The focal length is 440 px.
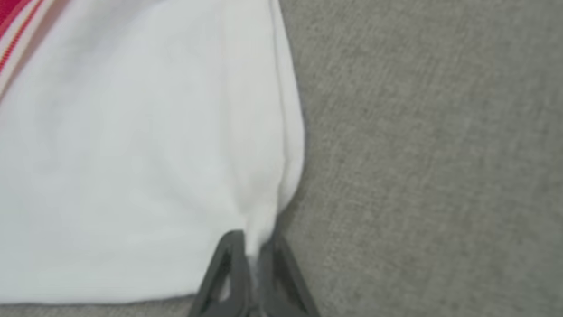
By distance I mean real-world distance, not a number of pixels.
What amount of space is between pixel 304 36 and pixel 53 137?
0.077m

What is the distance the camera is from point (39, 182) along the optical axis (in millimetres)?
112

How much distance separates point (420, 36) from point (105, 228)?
99 millimetres

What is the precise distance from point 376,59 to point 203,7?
59 millimetres

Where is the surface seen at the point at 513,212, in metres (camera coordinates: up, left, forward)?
(-0.011, -0.048, 0.093)

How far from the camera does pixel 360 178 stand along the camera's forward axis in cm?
10.2

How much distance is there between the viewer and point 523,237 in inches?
3.52

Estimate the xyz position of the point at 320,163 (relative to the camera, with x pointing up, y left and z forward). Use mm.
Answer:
(-1, -9, 106)

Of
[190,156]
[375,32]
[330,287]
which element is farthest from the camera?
[375,32]

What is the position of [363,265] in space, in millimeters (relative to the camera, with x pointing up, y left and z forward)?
(-22, -17, 89)

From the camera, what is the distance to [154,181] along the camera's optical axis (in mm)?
109

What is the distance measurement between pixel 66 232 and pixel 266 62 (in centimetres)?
6.9

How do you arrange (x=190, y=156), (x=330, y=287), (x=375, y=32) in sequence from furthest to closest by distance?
(x=375, y=32) → (x=190, y=156) → (x=330, y=287)

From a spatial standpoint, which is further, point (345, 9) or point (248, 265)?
point (345, 9)

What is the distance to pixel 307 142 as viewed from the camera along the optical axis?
0.110 metres

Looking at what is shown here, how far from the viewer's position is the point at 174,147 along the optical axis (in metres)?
0.114

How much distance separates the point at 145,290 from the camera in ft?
0.292

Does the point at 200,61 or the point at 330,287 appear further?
the point at 200,61

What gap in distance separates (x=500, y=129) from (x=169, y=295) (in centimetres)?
8.4

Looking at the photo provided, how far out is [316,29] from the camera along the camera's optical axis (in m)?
0.136

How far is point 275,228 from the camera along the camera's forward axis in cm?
9.6

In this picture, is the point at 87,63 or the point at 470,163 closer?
the point at 470,163
